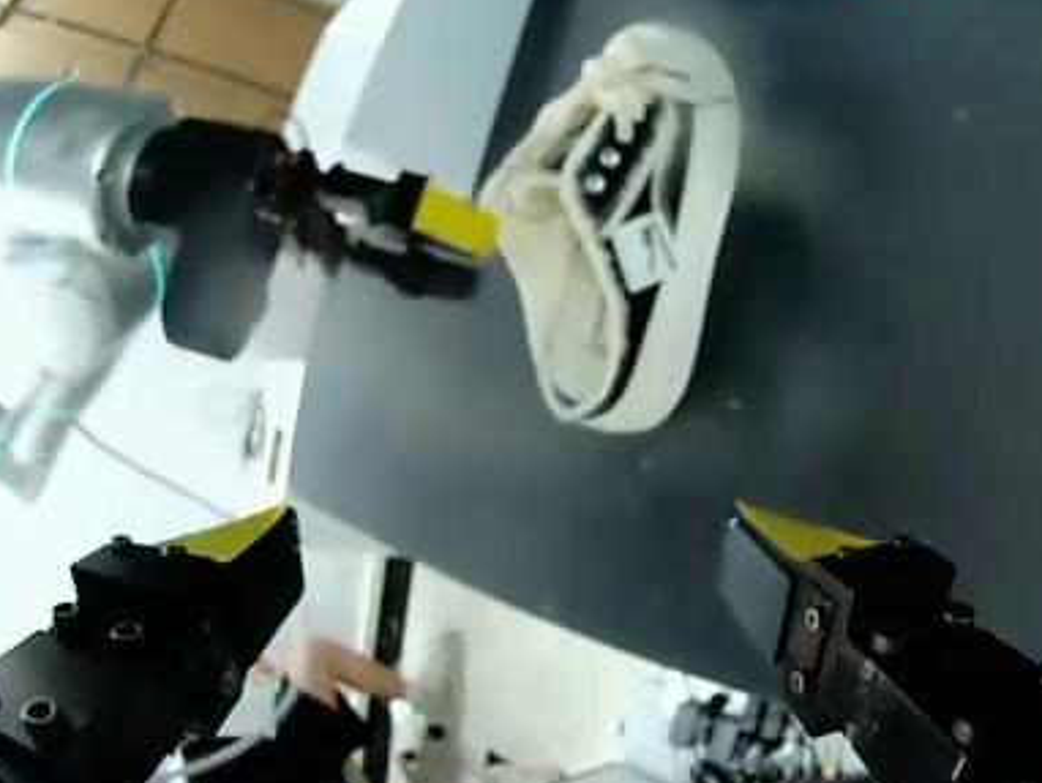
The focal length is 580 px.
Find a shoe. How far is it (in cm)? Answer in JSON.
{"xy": [609, 200], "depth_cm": 28.0}
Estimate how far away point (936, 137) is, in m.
0.216
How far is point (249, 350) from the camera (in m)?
1.552
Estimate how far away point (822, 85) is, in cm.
27.6
